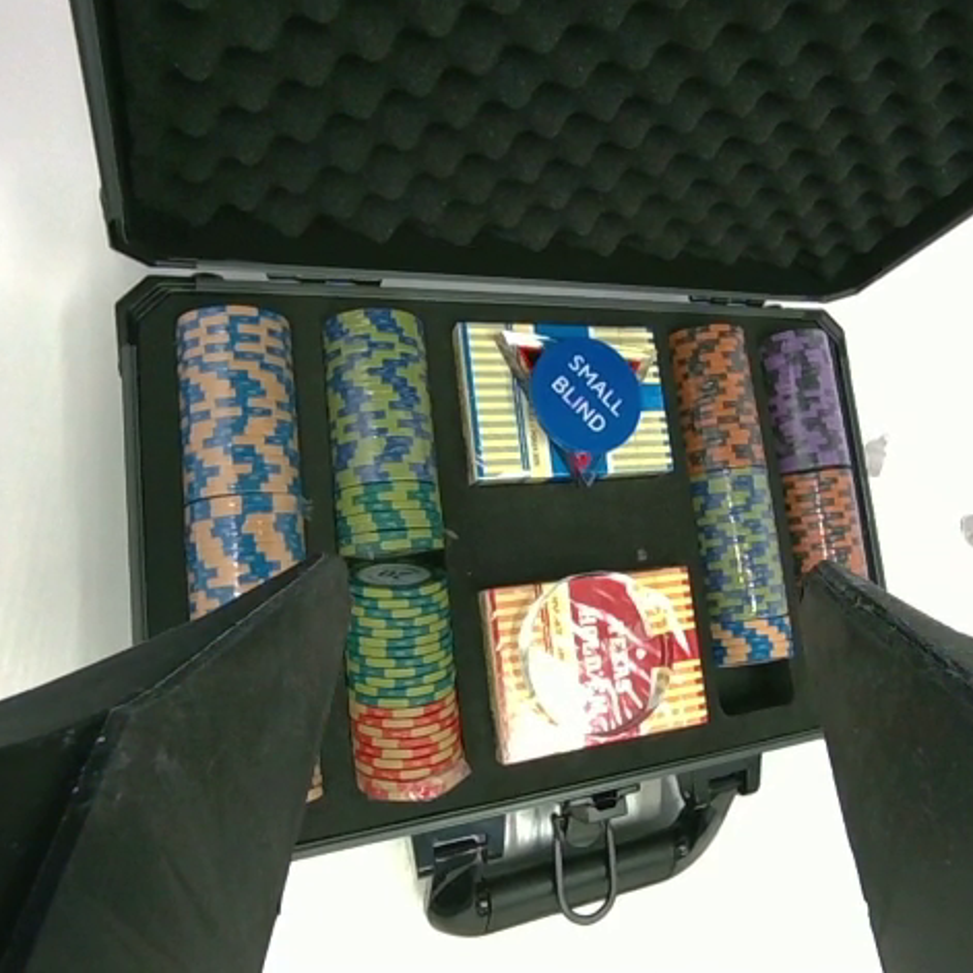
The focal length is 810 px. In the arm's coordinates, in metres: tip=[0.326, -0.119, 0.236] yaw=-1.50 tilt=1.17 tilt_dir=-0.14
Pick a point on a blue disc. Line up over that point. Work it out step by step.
Blue disc: pixel (583, 383)
Spot straight below the gripper: (387, 629)
Error right in the picture ≈ 0.071 m
Error up in the picture ≈ 0.099 m
Picture right, in the arm's axes = (cos(yaw), sin(yaw)) = (cos(-1.50), sin(-1.50)) = (0.071, -0.997)
Picture up, in the arm's axes = (-sin(yaw), cos(yaw)) = (0.997, 0.071)
Move = error right · picture right + error up · picture up = 0.071 · (0.071, -0.997) + 0.099 · (0.997, 0.071) = (0.104, -0.064) m
New position = tip + move = (0.326, -0.119) + (0.104, -0.064) = (0.430, -0.183) m
Length of the move = √(0.104² + (-0.064)²) = 0.122 m
Lined up to begin with (within 0.02 m)? 0.122 ≥ 0.02, so no
